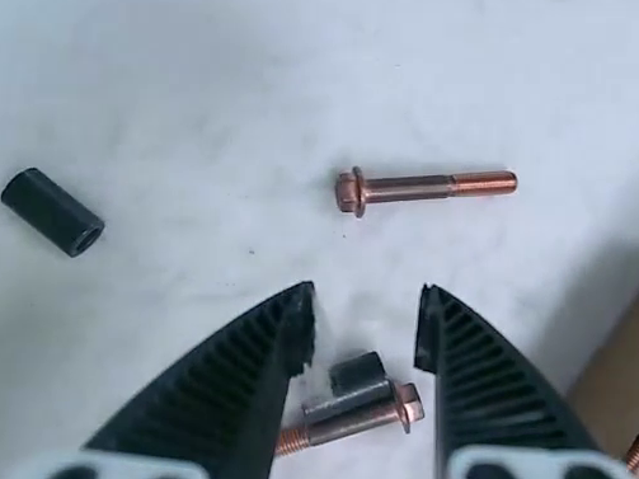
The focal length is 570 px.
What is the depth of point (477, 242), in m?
0.231
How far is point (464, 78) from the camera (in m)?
0.233
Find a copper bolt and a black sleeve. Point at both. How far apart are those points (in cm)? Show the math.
Copper bolt: at (349, 419), depth ≈ 21.3 cm
Black sleeve: at (360, 377), depth ≈ 21.1 cm
Difference across the image ≈ 1.6 cm
Depth difference = 21.3 - 21.1 = 0.2 cm
Distance = √(difference across the image² + depth difference²) = √(1.6² + 0.2²) = 1.6 cm
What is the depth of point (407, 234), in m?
0.229
